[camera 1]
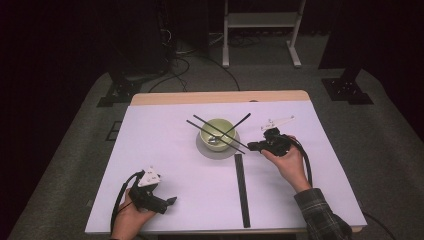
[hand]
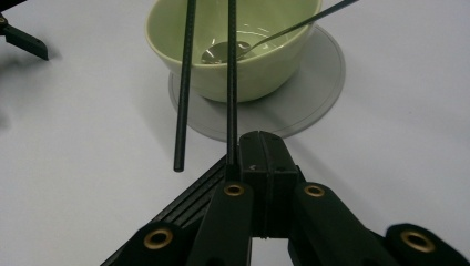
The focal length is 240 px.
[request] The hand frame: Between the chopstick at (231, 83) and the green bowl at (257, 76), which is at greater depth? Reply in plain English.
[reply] Comparing the green bowl at (257, 76) and the chopstick at (231, 83), the more distant object is the green bowl.
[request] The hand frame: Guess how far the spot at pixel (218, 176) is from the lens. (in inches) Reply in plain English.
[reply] Relative to the camera, the spot at pixel (218, 176) sits at a depth of 6.7 inches.
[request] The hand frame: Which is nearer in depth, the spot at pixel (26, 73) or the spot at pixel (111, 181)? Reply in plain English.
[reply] In the comparison between the spot at pixel (26, 73) and the spot at pixel (111, 181), the closer to the camera is the spot at pixel (111, 181).
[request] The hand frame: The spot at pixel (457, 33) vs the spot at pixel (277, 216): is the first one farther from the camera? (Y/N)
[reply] Y.
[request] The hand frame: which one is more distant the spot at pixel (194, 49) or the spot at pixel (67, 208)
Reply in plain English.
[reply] Of the spot at pixel (194, 49) and the spot at pixel (67, 208), the more distant from the viewpoint is the spot at pixel (194, 49).
